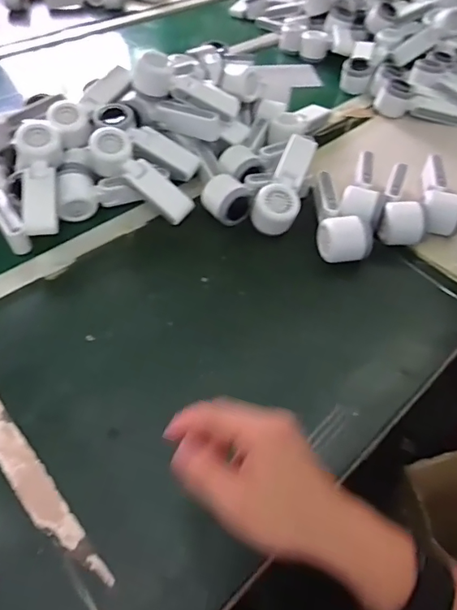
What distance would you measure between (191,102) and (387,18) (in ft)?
2.177

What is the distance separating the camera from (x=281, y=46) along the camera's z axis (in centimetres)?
106.9

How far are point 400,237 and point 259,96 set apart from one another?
0.367 meters

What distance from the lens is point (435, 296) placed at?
2.037 feet

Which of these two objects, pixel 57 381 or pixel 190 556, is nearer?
pixel 190 556

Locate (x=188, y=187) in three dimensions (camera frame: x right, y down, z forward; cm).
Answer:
(-6.1, -18.2, 71.4)

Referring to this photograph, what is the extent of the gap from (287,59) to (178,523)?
102.0 cm

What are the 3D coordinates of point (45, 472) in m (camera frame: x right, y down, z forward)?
(-0.168, 0.152, 0.443)

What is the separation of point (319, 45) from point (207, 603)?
1048mm

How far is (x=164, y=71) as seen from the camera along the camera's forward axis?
2.197 ft

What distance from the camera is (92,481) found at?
1.435ft

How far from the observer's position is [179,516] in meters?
0.419

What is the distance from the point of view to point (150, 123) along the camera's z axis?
72.4 centimetres

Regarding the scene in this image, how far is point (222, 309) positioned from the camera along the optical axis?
583 millimetres

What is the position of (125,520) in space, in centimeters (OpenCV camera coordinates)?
(-8.8, 18.2, 41.8)

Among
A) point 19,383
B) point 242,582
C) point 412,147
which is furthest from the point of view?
point 412,147

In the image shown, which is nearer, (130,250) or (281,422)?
(281,422)

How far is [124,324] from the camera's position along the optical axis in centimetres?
54.7

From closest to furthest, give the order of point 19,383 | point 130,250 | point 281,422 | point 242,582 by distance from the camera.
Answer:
point 281,422 < point 242,582 < point 19,383 < point 130,250

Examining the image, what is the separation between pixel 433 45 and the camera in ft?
3.267

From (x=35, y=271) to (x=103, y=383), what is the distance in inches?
7.73

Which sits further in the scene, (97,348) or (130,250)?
(130,250)

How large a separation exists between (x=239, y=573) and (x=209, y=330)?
250mm
